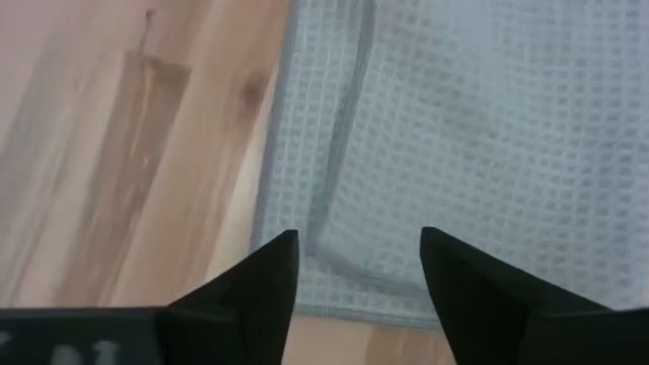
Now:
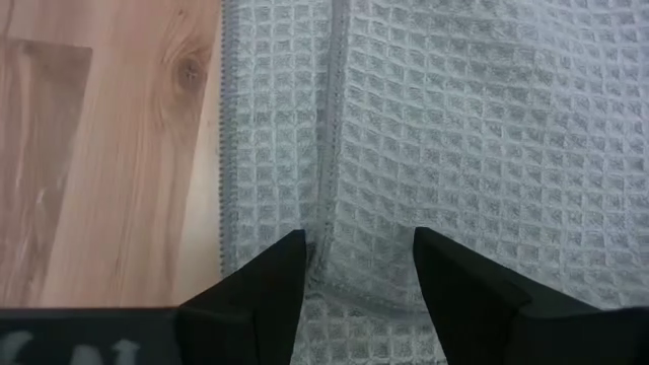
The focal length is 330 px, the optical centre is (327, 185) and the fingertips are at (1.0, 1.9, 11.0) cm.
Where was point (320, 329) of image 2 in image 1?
[310, 278]
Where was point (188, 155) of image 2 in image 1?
[242, 150]
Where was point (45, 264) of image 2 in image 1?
[141, 207]
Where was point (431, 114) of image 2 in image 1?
[410, 148]
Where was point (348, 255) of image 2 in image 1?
[337, 231]
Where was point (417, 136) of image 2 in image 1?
[397, 161]
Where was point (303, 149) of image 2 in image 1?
[319, 158]
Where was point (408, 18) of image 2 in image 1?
[405, 79]
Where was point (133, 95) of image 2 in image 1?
[213, 104]
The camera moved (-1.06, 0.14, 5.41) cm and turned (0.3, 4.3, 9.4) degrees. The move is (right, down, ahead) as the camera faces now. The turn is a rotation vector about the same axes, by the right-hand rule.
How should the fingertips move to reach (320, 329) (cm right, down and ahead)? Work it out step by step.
In image 1: (310, 278)
Lens distortion: small
Without the rotation = (310, 278) rotated by (-0.3, -4.3, -9.4) degrees = (301, 284)
Shift in y = 284 - 329 = -45 px
Pixels from centre = 284 - 185 = 99 px
Depth = (focal length · move down - pixels from centre · move ahead) / shift = (330 · 0.14 - 99 · 5.41) / (-45) = (46.2 - 535.59) / (-45) = -489.39 / (-45) = 10.9 cm
Right of the camera = (x - centre x) · depth / focal length = (320 - 327) · 10.9 / 330 = -0.2 cm
Down from the camera = (y - centre y) · depth / focal length = (329 - 185) · 10.9 / 330 = 4.8 cm
Offset = (right, down, depth) - fingertips = (-0.2, 4.8, 10.9) - (1.0, 1.9, 11.0) = (-1.2, 2.9, -0.1) cm
Would closing now pinch that exact spot? no
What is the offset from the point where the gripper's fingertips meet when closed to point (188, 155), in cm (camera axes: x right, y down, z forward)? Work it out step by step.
In image 1: (242, 150)
Lens distortion: small
Without the rotation = (242, 150) rotated by (-0.3, -4.3, -9.4) degrees = (211, 168)
Shift in x = 211 - 188 = 23 px
Pixels from centre = 211 - 327 = -116 px
Depth = (focal length · move right - pixels from centre · move ahead) / shift = (330 · (-1.06) - (-116) · 5.41) / 23 = (-349.8 - (-627.56)) / 23 = 277.76 / 23 = 12.1 cm
Right of the camera = (x - centre x) · depth / focal length = (188 - 327) · 12.1 / 330 = -5.1 cm
Down from the camera = (y - centre y) · depth / focal length = (155 - 185) · 12.1 / 330 = -1.1 cm
Offset = (right, down, depth) - fingertips = (-5.1, -1.1, 12.1) - (1.0, 1.9, 11.0) = (-6.1, -3.0, 1.1) cm
Would closing now pinch that exact spot? no
